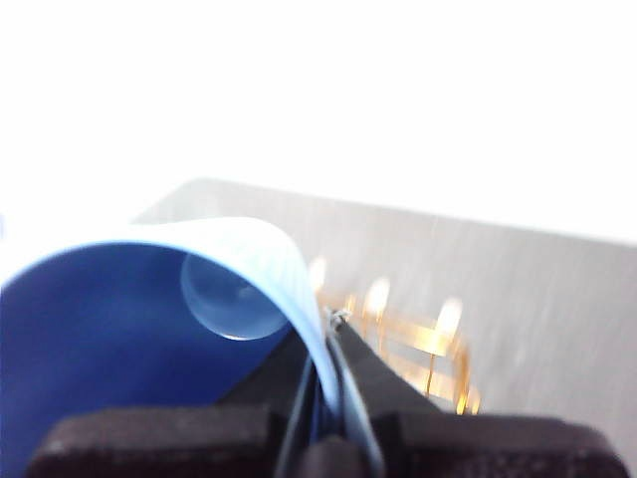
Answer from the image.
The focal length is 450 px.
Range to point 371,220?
Somewhere near 821mm.
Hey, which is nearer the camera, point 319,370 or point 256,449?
The nearer one is point 256,449.
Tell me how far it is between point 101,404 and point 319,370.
roughly 91mm
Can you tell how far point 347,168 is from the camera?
Maybe 873mm.
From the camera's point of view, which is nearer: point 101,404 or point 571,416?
It looks like point 101,404 is nearer.
